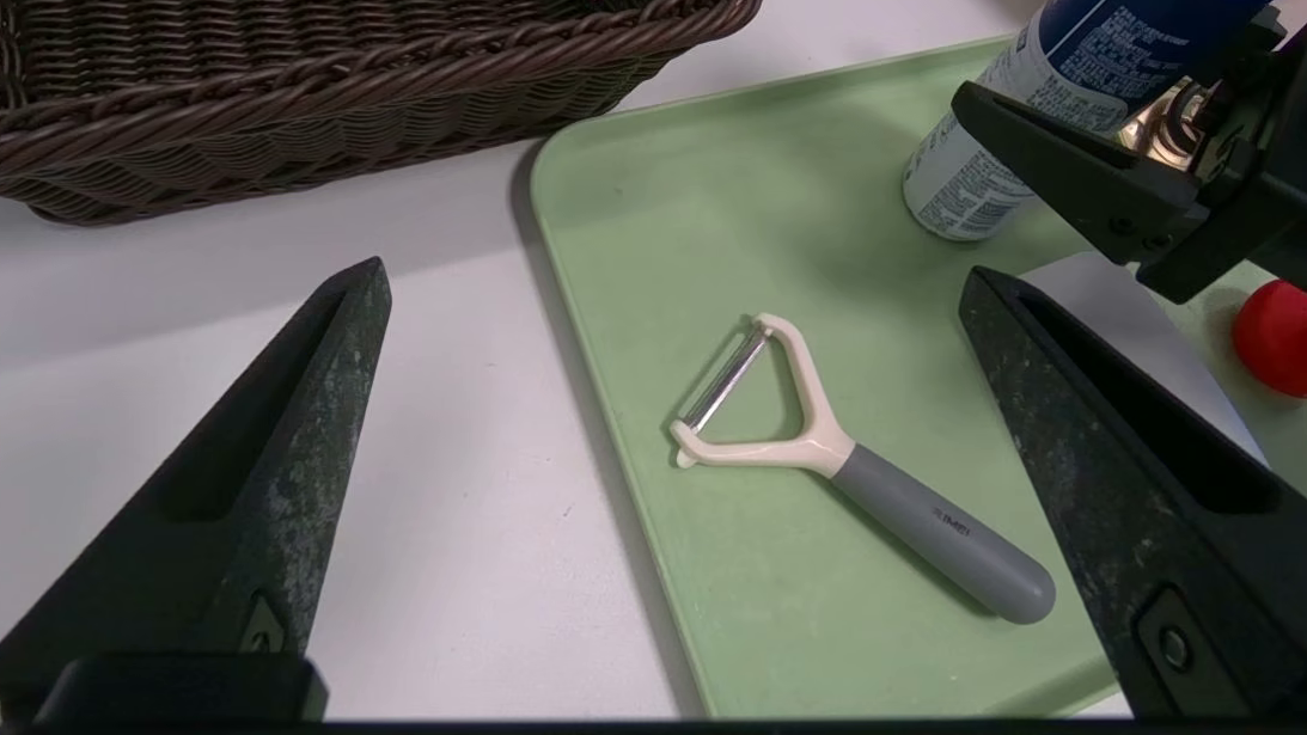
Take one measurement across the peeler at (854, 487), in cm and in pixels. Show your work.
True size: about 13.6 cm
Edge pixels: (715, 379), (1030, 623)
Apparent size = sqrt((1030 - 715)^2 + (623 - 379)^2) = 398 px
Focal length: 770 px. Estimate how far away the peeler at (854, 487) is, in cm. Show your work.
Depth = focal length * true size / apparent size = 770 * 13.6 / 398 = 26.3 cm
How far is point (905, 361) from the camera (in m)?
0.312
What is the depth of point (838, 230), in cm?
33.3
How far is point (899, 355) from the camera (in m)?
0.313
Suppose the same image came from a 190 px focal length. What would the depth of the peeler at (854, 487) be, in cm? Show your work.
Depth = focal length * true size / apparent size = 190 * 13.6 / 398 = 6.5 cm
